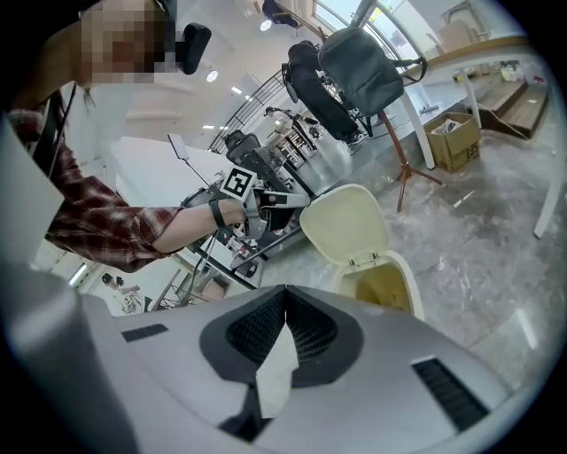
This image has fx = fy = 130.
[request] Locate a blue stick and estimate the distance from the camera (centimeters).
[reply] I don't see the blue stick anywhere in the frame.
[request] How far does the spot at pixel (354, 190) lie from the point of view of this shot? [centimeters] Round it. Tell me briefly.
[reply] 25 cm, roughly.
[request] Need depth of the raised lid from the camera. [centimeters] Round it. Tell me briefly.
[reply] Around 30 cm.
